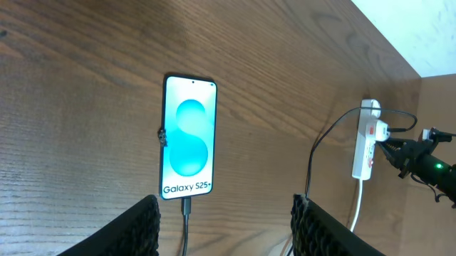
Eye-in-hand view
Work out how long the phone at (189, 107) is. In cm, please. 15.9 centimetres
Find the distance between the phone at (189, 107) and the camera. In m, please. 0.301 metres
